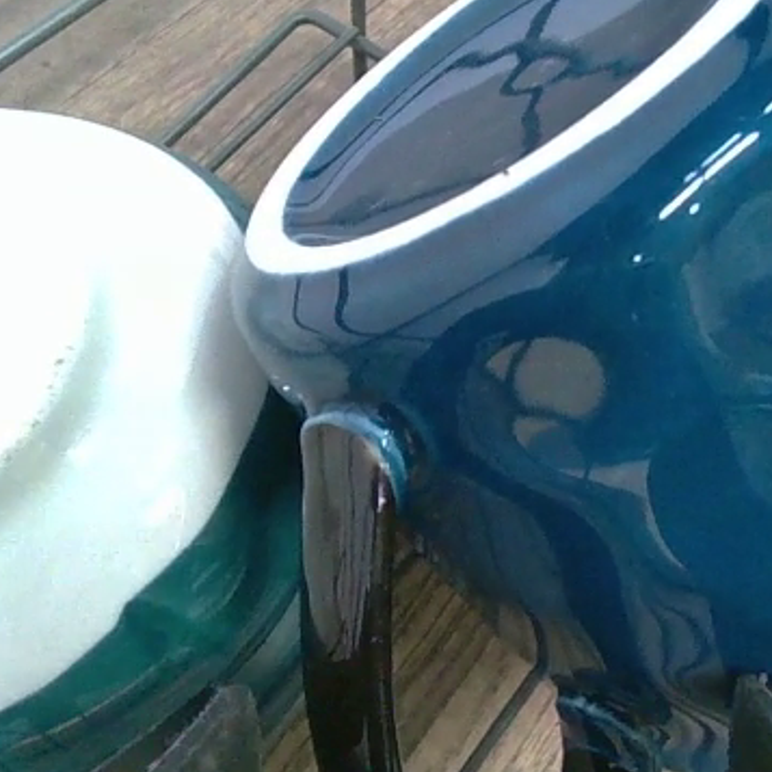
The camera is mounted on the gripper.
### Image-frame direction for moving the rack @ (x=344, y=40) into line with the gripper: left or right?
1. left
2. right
2.

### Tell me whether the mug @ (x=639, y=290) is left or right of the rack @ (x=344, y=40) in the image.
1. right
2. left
1.

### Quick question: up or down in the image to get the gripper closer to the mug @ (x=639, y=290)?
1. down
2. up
2.

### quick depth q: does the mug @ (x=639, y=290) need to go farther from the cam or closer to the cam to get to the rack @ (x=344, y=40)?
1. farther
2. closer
1.

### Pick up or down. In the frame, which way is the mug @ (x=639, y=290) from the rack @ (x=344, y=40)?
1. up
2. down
2.

